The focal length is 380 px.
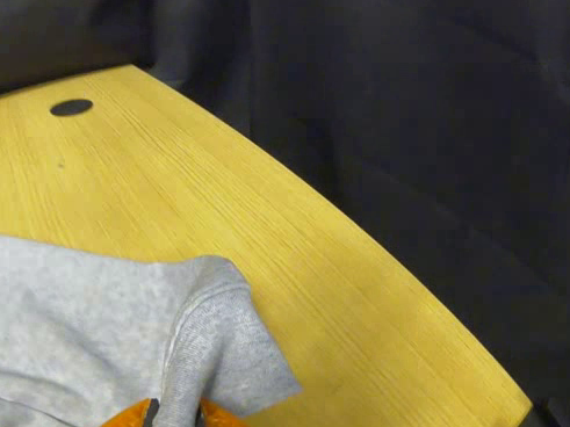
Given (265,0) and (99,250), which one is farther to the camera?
(265,0)

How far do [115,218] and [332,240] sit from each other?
16.1 centimetres

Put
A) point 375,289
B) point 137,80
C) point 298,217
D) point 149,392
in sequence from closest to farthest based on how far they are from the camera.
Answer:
point 149,392
point 375,289
point 298,217
point 137,80

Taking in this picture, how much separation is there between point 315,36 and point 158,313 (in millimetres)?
572

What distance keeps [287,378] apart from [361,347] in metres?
0.057

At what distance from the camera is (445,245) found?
59.1 cm

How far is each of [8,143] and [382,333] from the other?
1.279 feet

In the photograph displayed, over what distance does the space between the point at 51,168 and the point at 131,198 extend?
9.2cm

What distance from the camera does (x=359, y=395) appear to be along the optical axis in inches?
7.25

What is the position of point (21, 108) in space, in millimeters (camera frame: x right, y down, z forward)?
(-316, -163, 365)

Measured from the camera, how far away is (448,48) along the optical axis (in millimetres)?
452

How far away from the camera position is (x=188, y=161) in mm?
322

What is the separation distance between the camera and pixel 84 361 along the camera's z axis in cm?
15.3

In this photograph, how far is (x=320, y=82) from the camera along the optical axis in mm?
615

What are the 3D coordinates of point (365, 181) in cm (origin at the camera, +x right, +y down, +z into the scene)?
(14.4, -6.4, 64.9)

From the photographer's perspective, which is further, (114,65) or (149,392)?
(114,65)

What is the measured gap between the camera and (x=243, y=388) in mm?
161

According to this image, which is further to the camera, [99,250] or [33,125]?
[33,125]

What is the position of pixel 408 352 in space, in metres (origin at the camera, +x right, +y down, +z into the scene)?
(0.084, 0.094, 0.214)

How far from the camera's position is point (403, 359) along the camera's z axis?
209 millimetres

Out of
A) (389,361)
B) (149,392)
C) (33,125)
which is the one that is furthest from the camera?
(33,125)

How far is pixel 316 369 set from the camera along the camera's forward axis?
0.191 meters

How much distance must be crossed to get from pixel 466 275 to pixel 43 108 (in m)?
0.689
